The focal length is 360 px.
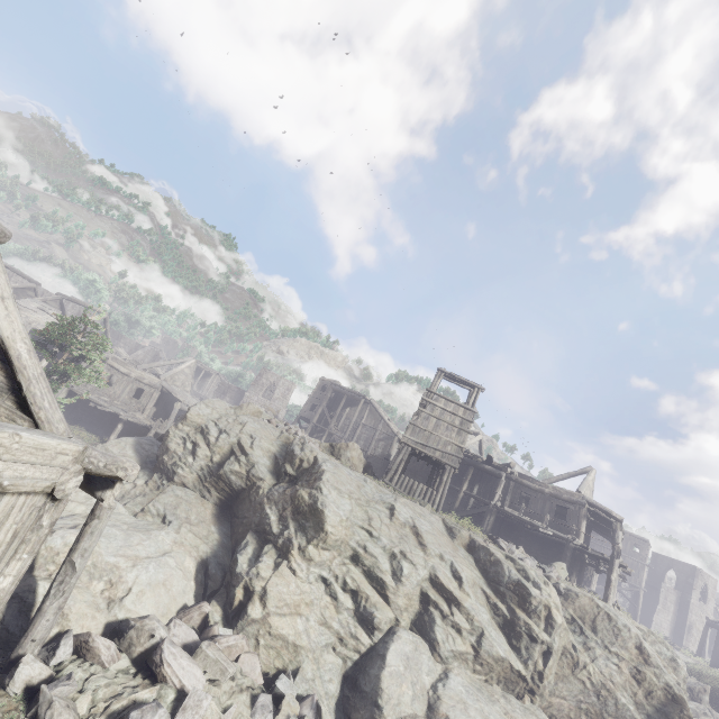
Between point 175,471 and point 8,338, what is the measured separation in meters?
10.0

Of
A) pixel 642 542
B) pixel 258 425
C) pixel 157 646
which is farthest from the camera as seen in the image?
pixel 642 542

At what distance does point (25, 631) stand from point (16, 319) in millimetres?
6347

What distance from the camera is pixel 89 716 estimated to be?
22.1ft

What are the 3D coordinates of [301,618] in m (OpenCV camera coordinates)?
(-1.71, 7.65, 10.62)

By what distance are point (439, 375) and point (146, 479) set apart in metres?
17.2

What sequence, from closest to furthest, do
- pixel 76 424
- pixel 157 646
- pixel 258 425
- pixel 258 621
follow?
pixel 157 646, pixel 258 621, pixel 258 425, pixel 76 424

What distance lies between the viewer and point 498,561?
14.4 metres

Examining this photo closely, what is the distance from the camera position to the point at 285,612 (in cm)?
1045

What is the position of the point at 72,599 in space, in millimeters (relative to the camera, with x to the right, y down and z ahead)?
(-6918, 5781, 8664)

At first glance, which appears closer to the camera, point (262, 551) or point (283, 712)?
point (283, 712)

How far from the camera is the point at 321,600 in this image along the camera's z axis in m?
11.3

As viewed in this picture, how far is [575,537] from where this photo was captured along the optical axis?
21750 millimetres

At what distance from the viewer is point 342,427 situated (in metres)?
44.4

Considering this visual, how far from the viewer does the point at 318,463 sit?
47.7ft

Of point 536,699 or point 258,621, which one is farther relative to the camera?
point 536,699

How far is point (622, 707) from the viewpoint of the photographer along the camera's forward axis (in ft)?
41.5

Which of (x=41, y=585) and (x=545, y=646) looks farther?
(x=545, y=646)

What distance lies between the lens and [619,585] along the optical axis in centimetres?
4678

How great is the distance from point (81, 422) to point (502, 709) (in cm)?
3121

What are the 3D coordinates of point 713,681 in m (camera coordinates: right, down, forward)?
(27.84, 25.28, 28.23)

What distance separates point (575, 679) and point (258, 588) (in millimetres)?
12183

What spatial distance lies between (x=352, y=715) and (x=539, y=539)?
19.5 m
